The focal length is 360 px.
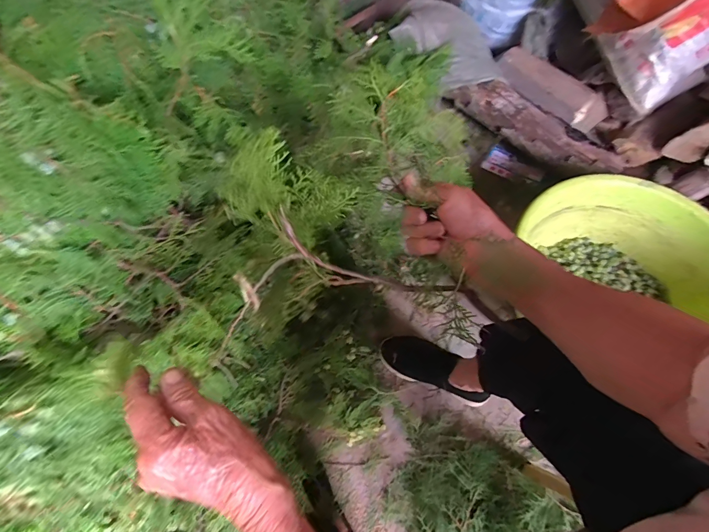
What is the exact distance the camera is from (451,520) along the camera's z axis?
65.2 cm

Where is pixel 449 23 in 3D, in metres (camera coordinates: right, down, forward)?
(0.253, -0.649, 0.978)

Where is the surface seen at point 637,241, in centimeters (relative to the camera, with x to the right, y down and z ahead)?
(63.1, -5.4, 81.4)

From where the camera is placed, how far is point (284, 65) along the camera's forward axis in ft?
2.19

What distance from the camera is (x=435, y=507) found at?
26.03 inches

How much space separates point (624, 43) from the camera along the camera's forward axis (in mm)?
772

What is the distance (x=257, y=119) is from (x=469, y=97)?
64.0 centimetres

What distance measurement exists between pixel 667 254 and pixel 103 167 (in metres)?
1.04

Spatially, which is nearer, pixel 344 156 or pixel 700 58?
pixel 344 156

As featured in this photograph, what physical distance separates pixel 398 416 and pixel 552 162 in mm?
718

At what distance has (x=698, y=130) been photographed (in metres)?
0.75

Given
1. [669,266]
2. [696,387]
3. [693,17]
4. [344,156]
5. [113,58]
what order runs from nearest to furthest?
[696,387]
[344,156]
[113,58]
[693,17]
[669,266]

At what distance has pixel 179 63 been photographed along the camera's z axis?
0.45 metres

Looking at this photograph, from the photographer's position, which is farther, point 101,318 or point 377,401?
point 377,401

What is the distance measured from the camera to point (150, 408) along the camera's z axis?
0.26 metres

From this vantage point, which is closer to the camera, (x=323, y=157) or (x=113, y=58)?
(x=323, y=157)

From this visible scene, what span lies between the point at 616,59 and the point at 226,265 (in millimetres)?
942

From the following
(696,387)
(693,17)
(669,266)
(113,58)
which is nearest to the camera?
(696,387)

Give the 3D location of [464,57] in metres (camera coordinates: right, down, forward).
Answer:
(0.293, -0.558, 0.976)

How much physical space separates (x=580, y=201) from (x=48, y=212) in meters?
0.94

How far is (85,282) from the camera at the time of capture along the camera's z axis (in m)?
0.49

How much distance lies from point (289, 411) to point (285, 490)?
0.48 m

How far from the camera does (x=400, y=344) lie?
75.9 centimetres
